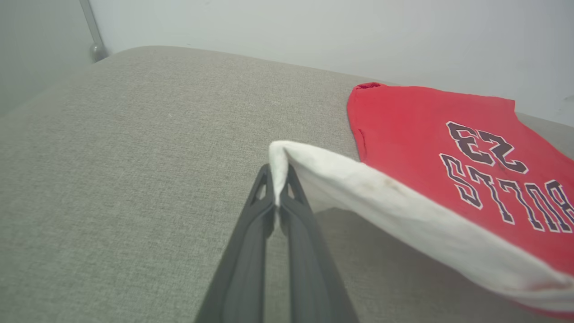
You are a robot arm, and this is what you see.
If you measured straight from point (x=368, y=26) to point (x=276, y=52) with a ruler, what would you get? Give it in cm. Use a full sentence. Between point (x=368, y=26) and point (x=276, y=52), the distance is 24.6 cm.
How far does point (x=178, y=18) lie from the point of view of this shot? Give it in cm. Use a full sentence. Point (x=178, y=18) lies at roughly 56.9 cm from the camera.
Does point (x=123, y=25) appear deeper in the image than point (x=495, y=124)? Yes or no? Yes
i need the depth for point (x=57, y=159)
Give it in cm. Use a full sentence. The distance between the lens and point (x=57, y=159) is 18.2 cm.
